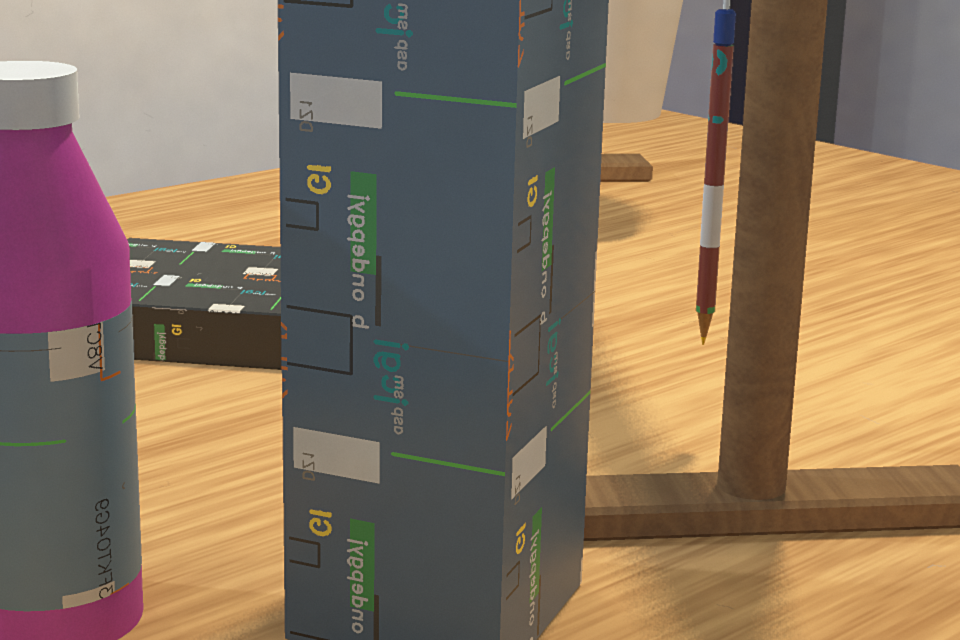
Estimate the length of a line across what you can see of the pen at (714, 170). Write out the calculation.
Real size ≈ 12.2 cm
Edge pixels: (703, 344), (725, 9)
Size in pixels = sqrt((725 - 703)^2 + (344 - 9)^2) = 336 px
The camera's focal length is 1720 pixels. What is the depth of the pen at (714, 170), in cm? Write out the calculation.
Distance from the camera = focal length * real size / size in pixels = 1720 * 12.2 / 336 = 62.5 cm
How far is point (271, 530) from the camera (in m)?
0.565
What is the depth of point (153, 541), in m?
0.555
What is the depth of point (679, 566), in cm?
54.7
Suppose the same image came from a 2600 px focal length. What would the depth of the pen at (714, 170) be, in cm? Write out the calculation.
Distance from the camera = focal length * real size / size in pixels = 2600 * 12.2 / 336 = 94.4 cm
